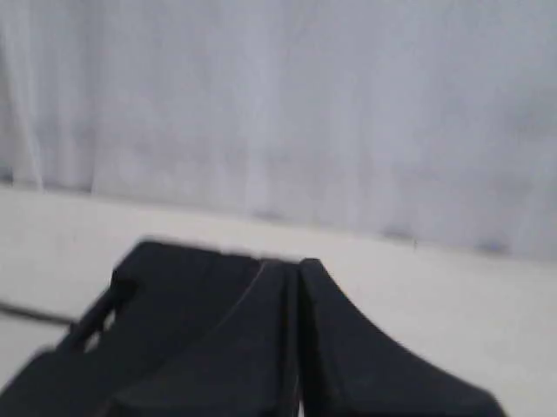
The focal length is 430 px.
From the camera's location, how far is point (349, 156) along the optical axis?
0.613 m

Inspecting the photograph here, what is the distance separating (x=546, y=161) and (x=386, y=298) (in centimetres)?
26.9

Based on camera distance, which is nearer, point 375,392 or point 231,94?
point 375,392

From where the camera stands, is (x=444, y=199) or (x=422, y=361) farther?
(x=444, y=199)

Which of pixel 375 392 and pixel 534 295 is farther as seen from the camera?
pixel 534 295

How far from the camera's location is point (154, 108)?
2.152 ft

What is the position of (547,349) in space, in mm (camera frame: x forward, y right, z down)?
(481, 301, 177)

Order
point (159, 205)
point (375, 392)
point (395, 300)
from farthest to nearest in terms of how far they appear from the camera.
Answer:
1. point (159, 205)
2. point (395, 300)
3. point (375, 392)

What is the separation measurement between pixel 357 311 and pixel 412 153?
0.538 metres

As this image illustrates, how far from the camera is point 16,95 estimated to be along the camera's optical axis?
69.7 centimetres

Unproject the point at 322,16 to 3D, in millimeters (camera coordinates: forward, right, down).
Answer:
(546, 57, -222)

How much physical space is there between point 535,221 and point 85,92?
68.0 centimetres

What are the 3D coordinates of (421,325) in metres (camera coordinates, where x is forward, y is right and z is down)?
(0.513, 0.171, 0.160)

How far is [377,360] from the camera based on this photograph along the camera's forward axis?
0.067m

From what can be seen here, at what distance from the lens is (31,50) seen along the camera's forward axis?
25.99 inches

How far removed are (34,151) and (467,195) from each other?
68.9 cm

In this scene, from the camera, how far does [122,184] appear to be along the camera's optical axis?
72.7cm

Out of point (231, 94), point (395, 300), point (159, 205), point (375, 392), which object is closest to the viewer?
point (375, 392)

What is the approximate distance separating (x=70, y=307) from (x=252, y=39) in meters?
0.403

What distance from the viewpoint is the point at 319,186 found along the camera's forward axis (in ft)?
2.110

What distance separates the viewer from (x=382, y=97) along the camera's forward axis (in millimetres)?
569

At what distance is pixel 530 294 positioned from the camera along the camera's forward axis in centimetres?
58.5

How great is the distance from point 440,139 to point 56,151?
0.608 metres
